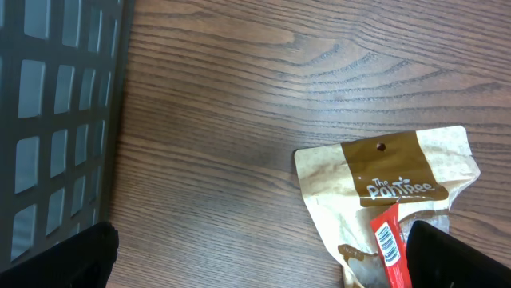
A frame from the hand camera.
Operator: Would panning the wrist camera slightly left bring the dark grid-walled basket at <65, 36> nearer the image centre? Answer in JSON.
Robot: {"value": "yes"}
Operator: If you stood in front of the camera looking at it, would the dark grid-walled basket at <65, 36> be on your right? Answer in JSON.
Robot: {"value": "yes"}
